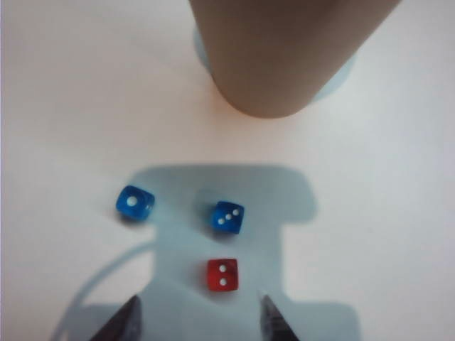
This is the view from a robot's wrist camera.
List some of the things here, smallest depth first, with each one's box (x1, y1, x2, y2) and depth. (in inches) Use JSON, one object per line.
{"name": "brown cup", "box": [190, 0, 400, 118], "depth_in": 3.8}
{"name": "red die", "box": [207, 259, 238, 291], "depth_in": 4.9}
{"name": "blue die", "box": [116, 185, 155, 220], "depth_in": 5.1}
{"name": "blue die", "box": [212, 201, 245, 234], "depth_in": 5.1}

